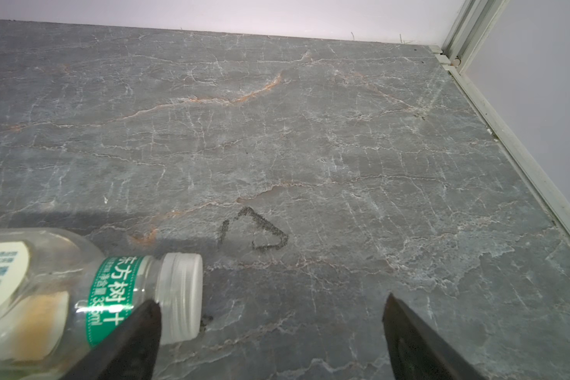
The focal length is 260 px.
The colourful label at [112, 289] closer than 18 cm to the fingertips? Write 1 for yes and 0 for no. Answer: 1
Whether the white cap at [181, 270] is to the gripper's right. Write 1 for yes and 0 for no. Answer: 0
After a 6.1 cm push forward along its pointing axis, is the end effector still shy of the white cap at [181, 270]? Write 1 for yes and 0 for no. Answer: 0
